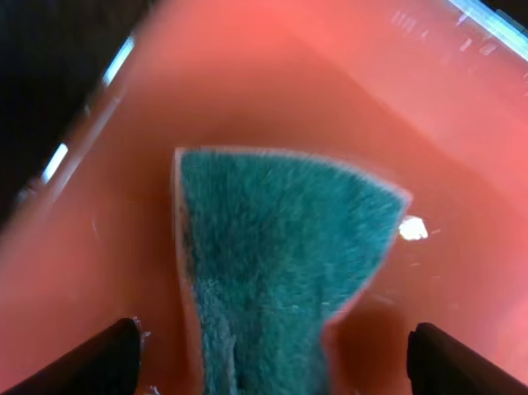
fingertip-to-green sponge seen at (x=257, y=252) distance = 28 millimeters
